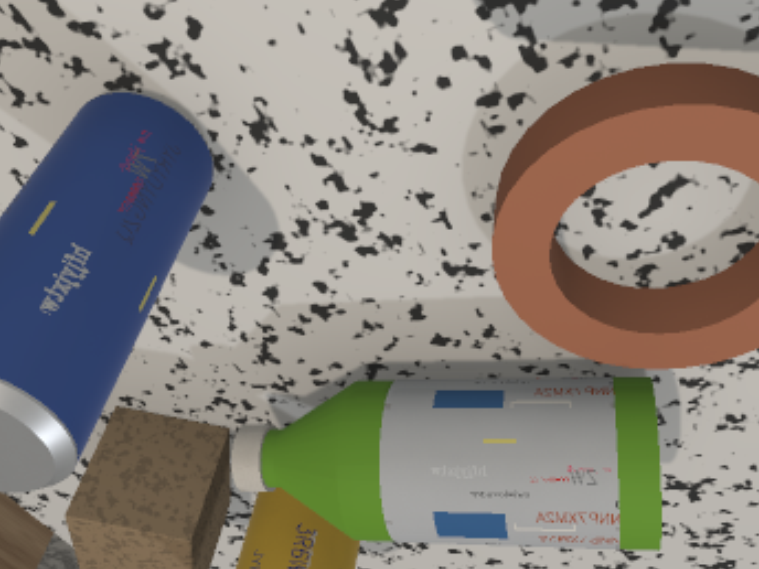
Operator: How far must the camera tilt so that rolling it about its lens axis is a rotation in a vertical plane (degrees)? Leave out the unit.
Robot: 46
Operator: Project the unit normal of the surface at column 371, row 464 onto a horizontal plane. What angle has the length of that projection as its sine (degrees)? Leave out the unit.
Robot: 51
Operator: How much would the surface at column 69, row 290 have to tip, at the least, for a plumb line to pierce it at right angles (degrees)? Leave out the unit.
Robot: 90
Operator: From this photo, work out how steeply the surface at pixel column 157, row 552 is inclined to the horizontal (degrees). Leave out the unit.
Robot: 0
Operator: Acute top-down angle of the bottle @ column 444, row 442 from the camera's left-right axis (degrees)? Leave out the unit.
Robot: 11
